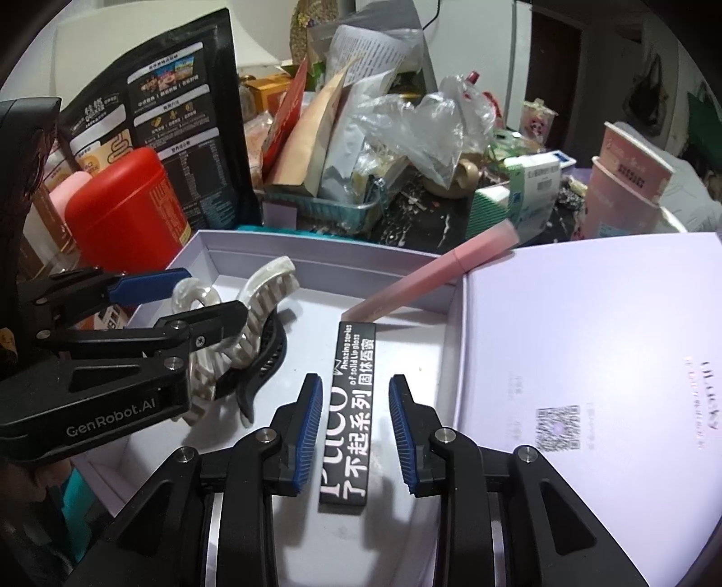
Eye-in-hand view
From the camera's viewpoint, the farther of the white tray at x=316, y=255 and the black lip-gloss box at x=349, y=407 is the white tray.
From the black lip-gloss box at x=349, y=407 to the spot at x=517, y=161 it is twenty-three centimetres.
As the crow flies, the white tray at x=316, y=255 to the spot at x=366, y=82 is twenty centimetres.
Given the spot at x=338, y=277 and the spot at x=159, y=273, the farther one from the lens is the spot at x=338, y=277.
